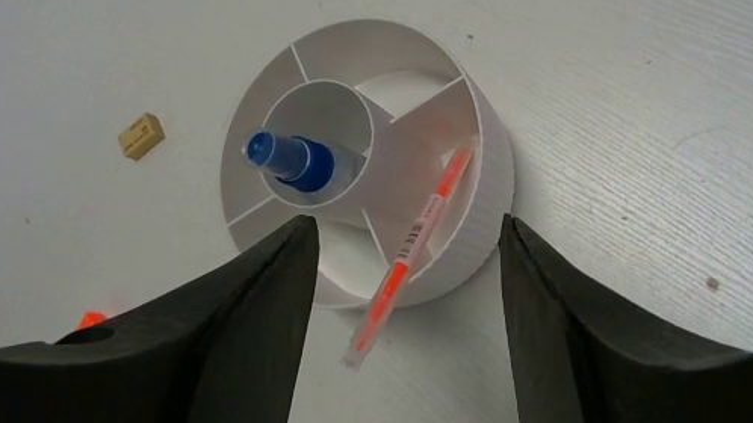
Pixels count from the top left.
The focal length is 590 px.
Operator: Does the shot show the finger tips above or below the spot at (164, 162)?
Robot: Below
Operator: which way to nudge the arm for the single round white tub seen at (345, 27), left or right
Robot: Left
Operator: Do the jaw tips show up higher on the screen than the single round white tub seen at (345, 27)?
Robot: No
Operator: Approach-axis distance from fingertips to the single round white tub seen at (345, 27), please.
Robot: Approximately 7 inches
